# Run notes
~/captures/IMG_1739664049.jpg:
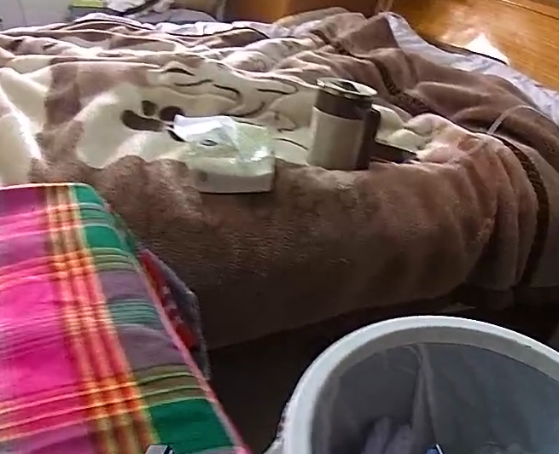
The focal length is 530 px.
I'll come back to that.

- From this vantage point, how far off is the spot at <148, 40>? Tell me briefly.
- Maybe 133.4 cm.
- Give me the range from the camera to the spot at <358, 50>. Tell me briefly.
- 139.9 cm or so.
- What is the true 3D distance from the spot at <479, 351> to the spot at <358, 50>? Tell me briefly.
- Approximately 121.1 cm.
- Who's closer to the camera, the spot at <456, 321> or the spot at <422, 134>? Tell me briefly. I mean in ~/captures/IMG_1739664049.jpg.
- The closer one is the spot at <456, 321>.
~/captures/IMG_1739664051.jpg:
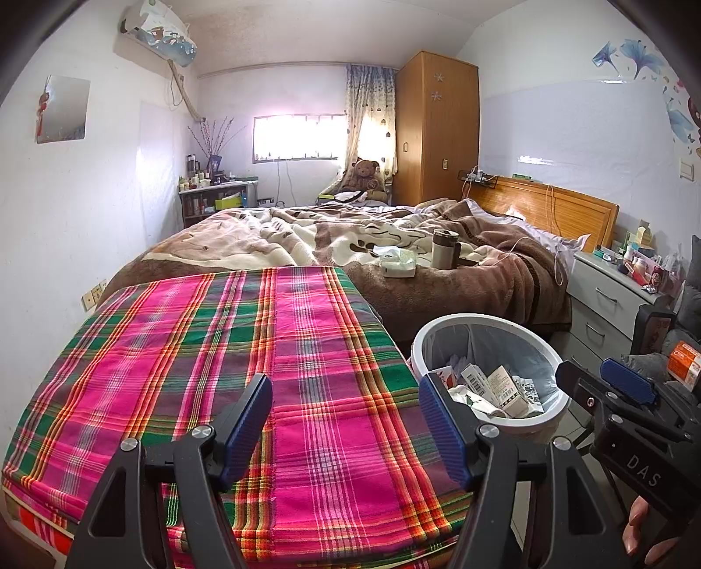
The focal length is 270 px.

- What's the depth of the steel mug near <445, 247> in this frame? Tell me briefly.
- Looks like 79.6 cm.
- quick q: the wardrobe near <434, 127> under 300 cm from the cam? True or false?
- true
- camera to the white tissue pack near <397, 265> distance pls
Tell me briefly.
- It's roughly 73.2 cm from the lens.
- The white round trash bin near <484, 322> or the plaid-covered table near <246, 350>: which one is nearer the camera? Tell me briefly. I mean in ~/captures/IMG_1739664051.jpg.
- The plaid-covered table.
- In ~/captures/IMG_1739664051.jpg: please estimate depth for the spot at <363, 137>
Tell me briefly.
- 232.6 cm or so.
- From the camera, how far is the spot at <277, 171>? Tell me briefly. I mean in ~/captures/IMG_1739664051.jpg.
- Looks like 246.4 cm.
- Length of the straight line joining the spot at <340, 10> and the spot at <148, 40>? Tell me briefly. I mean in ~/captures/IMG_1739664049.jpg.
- Somewhere around 90.9 cm.
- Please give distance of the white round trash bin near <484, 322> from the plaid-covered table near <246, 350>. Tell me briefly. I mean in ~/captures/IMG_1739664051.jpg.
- approx 37.6 cm
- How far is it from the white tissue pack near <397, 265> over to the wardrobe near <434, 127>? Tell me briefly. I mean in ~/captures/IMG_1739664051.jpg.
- Roughly 176.5 cm.
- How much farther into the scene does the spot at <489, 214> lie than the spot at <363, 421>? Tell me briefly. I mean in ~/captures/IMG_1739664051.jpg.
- Something like 126.4 cm.
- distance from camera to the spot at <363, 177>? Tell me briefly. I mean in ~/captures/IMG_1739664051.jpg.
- About 247.0 cm.
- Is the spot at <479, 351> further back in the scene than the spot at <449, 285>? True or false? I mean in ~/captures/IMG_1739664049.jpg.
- false
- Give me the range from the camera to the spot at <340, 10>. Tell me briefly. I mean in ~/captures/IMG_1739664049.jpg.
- Approximately 194.2 cm.
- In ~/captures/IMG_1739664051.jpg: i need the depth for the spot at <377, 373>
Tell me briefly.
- The spot at <377, 373> sits about 30.7 cm away.
